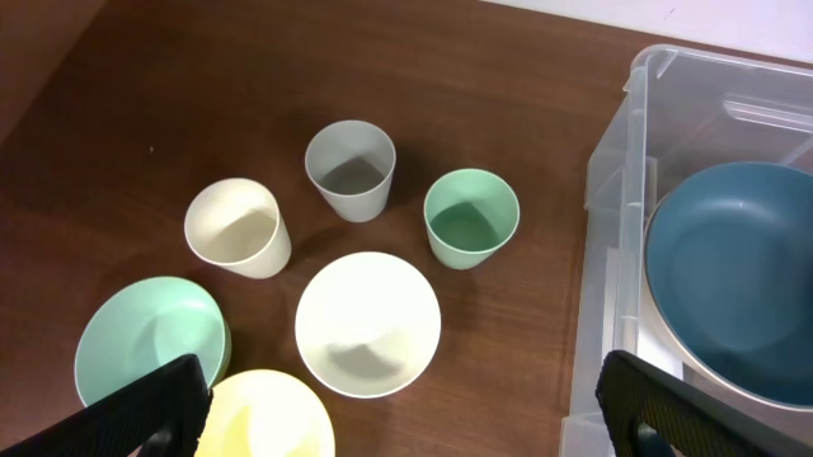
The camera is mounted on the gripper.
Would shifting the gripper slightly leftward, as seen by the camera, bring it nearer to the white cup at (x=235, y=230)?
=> yes
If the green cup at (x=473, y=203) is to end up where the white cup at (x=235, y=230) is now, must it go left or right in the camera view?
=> left
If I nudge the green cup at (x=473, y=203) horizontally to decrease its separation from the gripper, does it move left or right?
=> left
